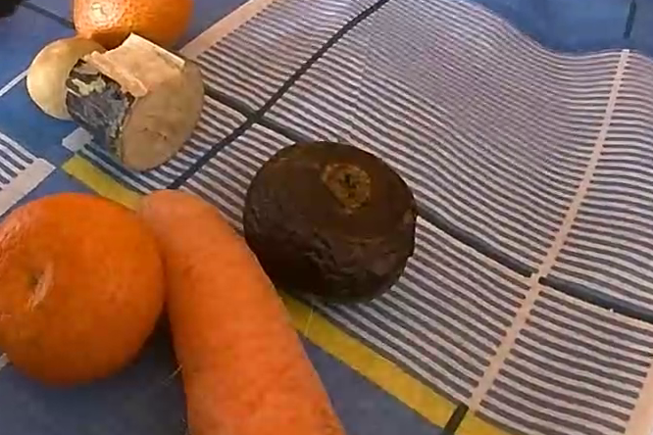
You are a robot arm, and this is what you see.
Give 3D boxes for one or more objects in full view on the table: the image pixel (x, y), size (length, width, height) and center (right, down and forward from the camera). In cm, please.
- cut vegetable piece: [143, 101], [3.2, 2.8, 2.6], [-5.1, -3.1, 15.7] cm

